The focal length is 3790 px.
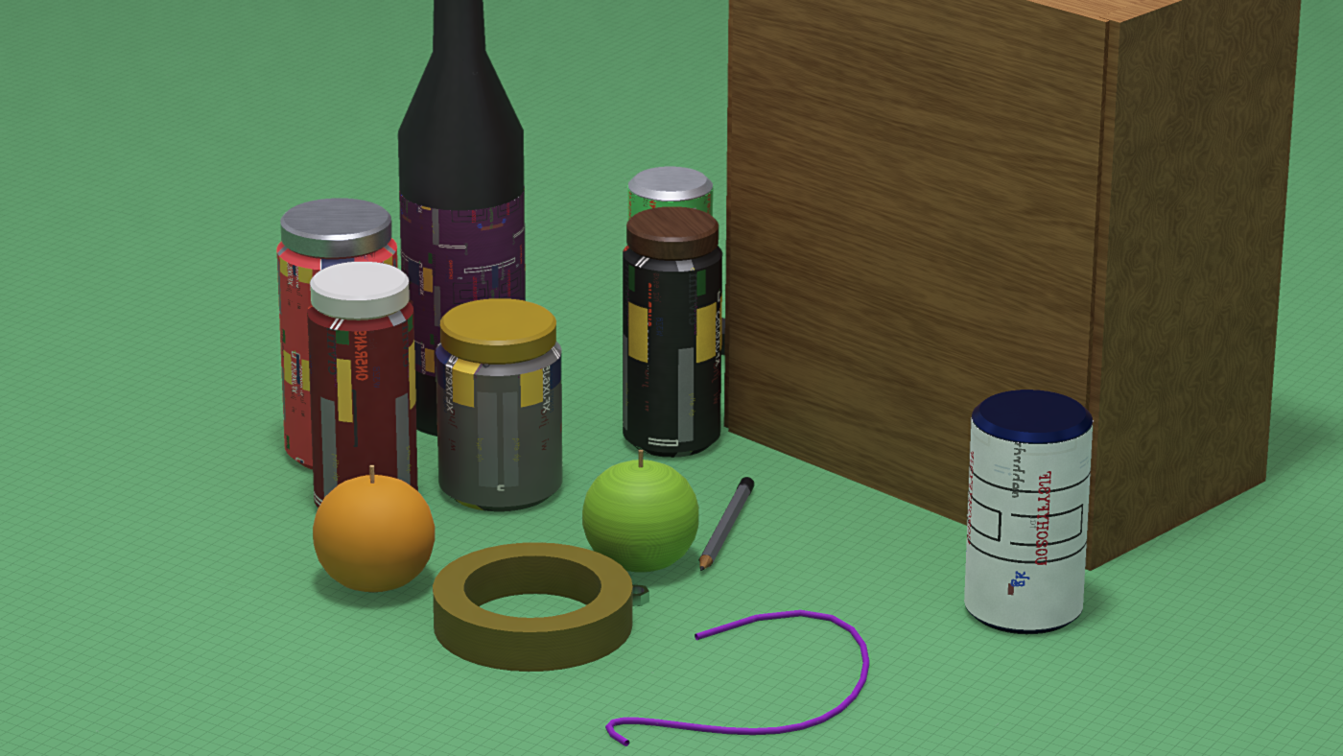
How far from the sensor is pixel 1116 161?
2.068m

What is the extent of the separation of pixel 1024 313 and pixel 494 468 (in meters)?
0.324

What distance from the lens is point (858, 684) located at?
2030 mm

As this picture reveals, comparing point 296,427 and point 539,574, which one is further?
point 296,427

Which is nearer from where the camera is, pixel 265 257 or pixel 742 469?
pixel 742 469

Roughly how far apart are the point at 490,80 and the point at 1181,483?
18.62 inches

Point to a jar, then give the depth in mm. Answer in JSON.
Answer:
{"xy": [671, 331], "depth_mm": 2264}

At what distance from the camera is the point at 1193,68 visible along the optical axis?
6.880 feet

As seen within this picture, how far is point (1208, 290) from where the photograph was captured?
2.171 meters

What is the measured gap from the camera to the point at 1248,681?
2043mm

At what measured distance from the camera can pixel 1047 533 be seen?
2.064 metres

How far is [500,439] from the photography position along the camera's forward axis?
2.208m

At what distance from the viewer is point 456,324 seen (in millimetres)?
2210

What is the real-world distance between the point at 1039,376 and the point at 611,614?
0.285 meters

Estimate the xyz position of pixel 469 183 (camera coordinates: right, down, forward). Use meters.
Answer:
(-0.120, -0.116, 2.261)

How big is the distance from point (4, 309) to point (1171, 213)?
2.701 ft

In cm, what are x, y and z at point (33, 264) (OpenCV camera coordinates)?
(-43.5, -7.8, 258.8)
